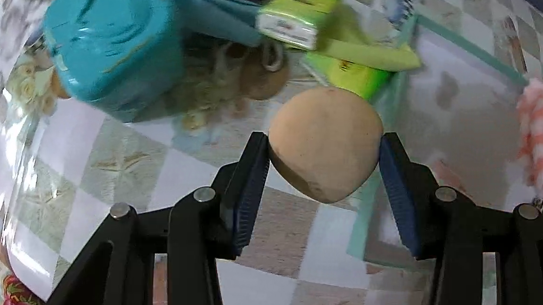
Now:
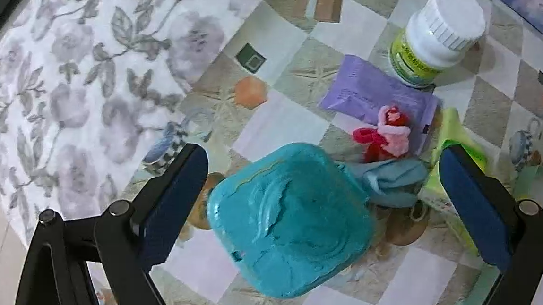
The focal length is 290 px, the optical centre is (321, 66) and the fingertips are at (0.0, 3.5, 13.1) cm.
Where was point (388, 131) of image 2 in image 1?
out of view
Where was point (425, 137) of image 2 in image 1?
out of view
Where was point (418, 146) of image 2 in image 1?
out of view
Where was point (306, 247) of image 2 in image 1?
[108, 28]
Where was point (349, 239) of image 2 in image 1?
[149, 22]
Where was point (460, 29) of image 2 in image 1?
out of view
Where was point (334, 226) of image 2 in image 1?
[135, 9]
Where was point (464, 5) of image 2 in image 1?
out of view
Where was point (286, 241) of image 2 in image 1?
[92, 26]
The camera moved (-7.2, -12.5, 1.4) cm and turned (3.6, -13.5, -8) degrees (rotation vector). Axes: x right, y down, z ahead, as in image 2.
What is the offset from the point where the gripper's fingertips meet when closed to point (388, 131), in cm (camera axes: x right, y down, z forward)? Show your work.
In image 1: out of view, so can't triangulate
Estimated depth ≈ 21.6 cm
Right of the camera ≈ 5.2 cm
Down from the camera ≈ 5.0 cm
Offset = (right, down, depth) − fingertips = (5.2, 5.0, 21.6) − (0.0, 3.5, 13.1) = (5.2, 1.5, 8.5) cm
Between the fingers? no
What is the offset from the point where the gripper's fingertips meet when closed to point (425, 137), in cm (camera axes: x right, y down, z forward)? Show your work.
In image 1: out of view, so can't triangulate
Estimated depth ≈ 25.1 cm
Right of the camera ≈ 9.6 cm
Down from the camera ≈ 6.6 cm
Offset = (right, down, depth) − fingertips = (9.6, 6.6, 25.1) − (0.0, 3.5, 13.1) = (9.6, 3.1, 12.0) cm
Between the fingers? no
